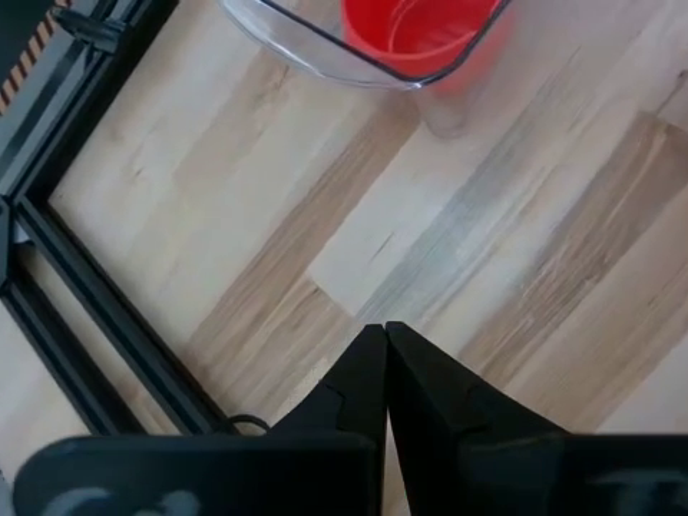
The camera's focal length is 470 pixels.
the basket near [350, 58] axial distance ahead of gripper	10.8cm.
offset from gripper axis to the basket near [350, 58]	Left by 0.6cm and up by 6.9cm.
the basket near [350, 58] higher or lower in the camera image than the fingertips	Higher.
